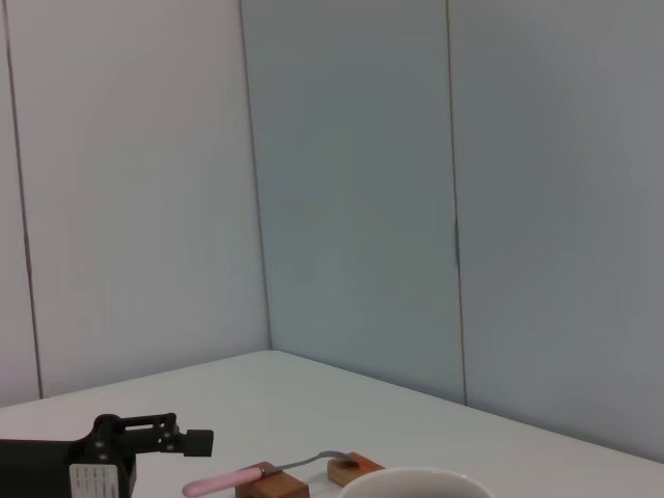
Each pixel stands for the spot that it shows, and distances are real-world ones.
Pixel x=423, y=30 and pixel x=640, y=418 sit about 0.443 meters from each other.
The segment joining pixel x=342, y=181 and pixel x=293, y=451 has a length of 0.365 meters.
Of pixel x=581, y=319 and pixel x=342, y=181, the camera is closer to pixel x=581, y=319.
Pixel x=248, y=86 sits deeper in the scene than pixel x=423, y=30, by 0.281 meters.
